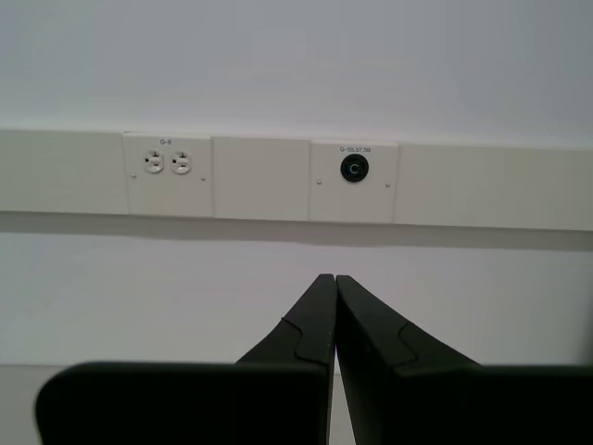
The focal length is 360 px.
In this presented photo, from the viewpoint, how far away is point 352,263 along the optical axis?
562 mm

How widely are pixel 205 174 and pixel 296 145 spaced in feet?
0.417

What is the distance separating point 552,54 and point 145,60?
0.540m

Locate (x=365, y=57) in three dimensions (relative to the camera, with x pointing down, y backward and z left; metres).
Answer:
(-0.221, -0.473, -0.081)

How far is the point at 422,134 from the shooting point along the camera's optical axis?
0.504 meters

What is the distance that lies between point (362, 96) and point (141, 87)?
0.970 feet

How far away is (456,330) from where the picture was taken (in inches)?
23.88

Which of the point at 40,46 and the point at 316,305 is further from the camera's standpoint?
the point at 40,46

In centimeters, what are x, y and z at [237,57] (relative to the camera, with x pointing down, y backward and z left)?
(-21.9, -46.7, 8.7)

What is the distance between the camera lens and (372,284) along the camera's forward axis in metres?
0.574

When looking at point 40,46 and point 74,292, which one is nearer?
point 40,46

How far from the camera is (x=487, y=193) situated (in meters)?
0.502

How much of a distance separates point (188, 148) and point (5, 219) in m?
0.304

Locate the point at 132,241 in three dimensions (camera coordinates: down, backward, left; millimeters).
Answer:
(24, -537, 257)

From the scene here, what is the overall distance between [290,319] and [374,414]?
0.024m

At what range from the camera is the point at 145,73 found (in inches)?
18.48

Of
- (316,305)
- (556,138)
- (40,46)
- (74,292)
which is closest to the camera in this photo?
(316,305)

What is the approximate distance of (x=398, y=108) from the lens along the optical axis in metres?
0.493

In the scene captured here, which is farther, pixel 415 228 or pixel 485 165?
pixel 415 228

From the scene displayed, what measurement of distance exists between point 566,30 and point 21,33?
2.311 ft

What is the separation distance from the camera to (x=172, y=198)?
0.489m

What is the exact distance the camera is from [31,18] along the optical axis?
45.0cm

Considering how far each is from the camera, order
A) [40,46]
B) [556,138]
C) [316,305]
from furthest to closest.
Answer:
1. [556,138]
2. [40,46]
3. [316,305]
